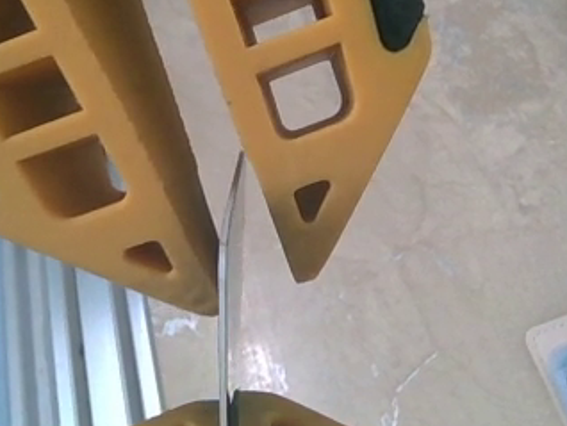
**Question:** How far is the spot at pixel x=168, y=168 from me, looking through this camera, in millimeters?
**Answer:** 94 mm

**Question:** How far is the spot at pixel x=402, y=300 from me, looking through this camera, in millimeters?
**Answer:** 307 mm

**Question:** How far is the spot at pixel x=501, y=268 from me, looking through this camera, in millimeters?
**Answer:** 296 mm

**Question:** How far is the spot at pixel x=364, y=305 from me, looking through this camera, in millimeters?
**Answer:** 312 mm

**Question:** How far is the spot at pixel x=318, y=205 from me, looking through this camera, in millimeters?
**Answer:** 94 mm

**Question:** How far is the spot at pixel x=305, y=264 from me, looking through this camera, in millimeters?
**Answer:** 98 mm

